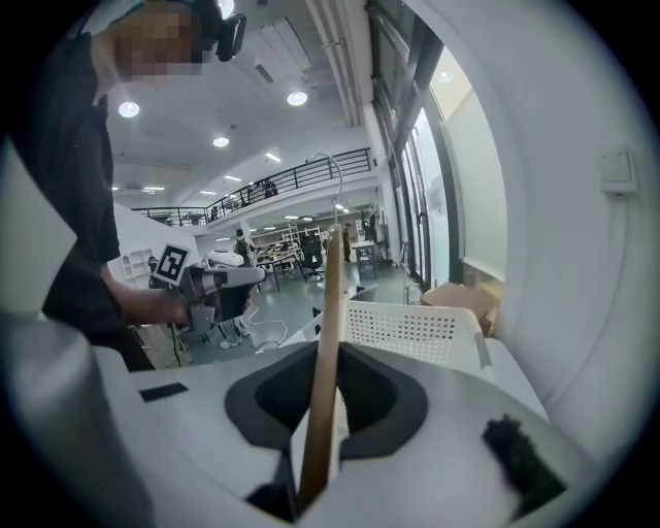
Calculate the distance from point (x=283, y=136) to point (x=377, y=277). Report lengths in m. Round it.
5.31
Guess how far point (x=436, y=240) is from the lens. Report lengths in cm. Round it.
181
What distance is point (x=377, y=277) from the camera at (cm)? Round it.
340
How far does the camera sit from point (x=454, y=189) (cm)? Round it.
112
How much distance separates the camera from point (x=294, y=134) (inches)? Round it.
163
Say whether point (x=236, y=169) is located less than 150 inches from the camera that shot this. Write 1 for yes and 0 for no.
0
